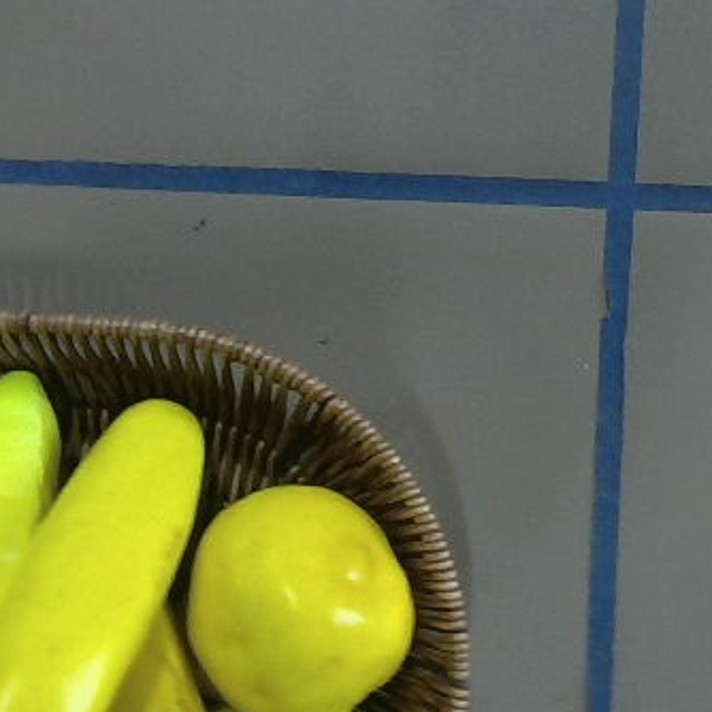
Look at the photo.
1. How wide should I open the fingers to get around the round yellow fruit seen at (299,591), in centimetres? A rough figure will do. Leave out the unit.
7
